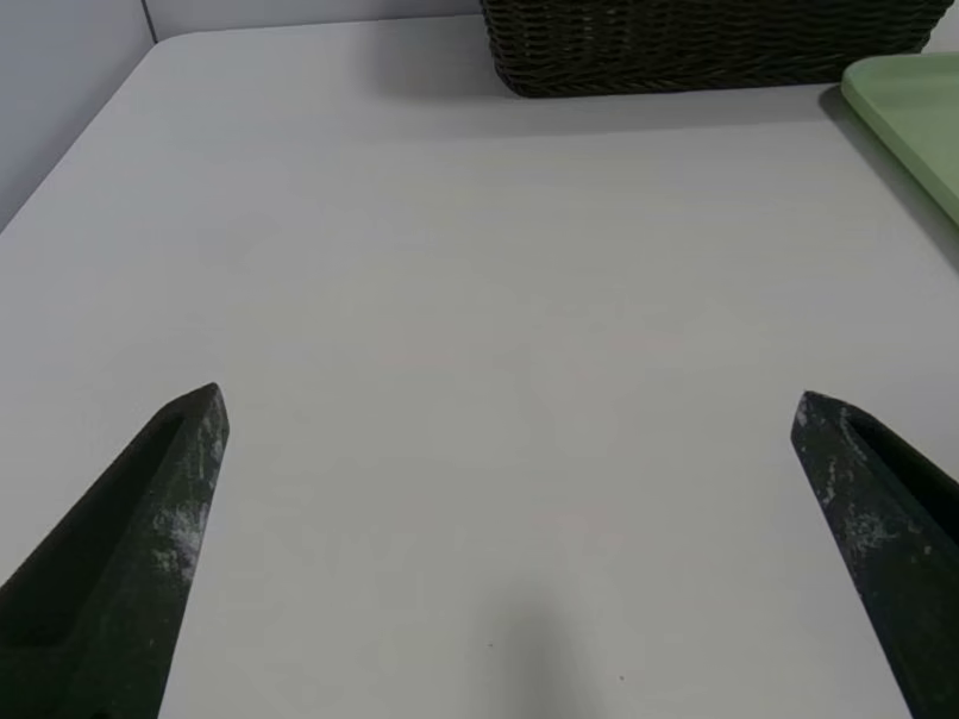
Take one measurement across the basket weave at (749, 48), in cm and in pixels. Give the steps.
Real span ≈ 24.0 cm
Opposite edges: (490, 48), (920, 48)
Span in pixels = 920 - 490 = 430 px
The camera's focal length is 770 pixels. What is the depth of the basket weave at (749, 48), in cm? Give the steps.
Distance = focal length · real span / span in pixels = 770 · 24.0 / 430 = 43.0 cm
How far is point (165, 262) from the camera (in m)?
0.336
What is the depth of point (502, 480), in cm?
23.3
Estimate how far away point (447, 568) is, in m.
0.212
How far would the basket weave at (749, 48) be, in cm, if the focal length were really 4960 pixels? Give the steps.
Distance = focal length · real span / span in pixels = 4960 · 24.0 / 430 = 276.8 cm
